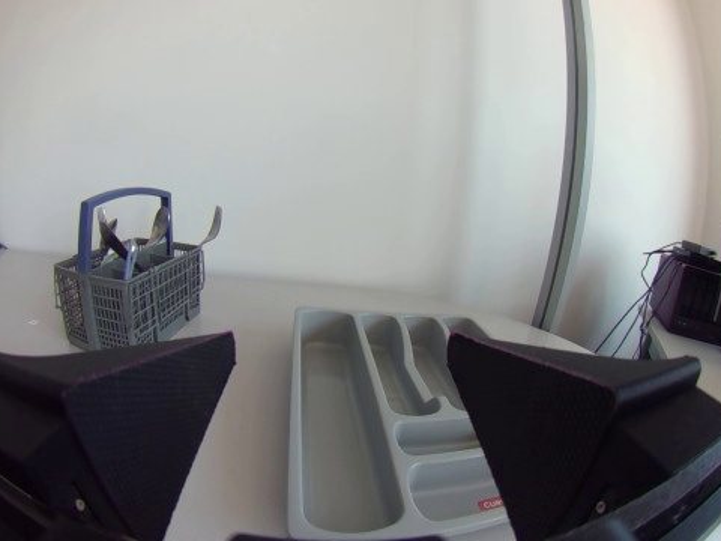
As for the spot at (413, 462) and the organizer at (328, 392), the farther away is the organizer at (328, 392).
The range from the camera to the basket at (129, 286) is 33 cm.
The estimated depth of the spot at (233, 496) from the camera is 22 cm.
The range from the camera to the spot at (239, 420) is 32 cm.
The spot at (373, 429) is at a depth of 30 cm.
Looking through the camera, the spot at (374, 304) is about 72 cm away.
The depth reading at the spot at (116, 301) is 33 cm.
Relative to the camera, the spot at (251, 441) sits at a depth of 29 cm.
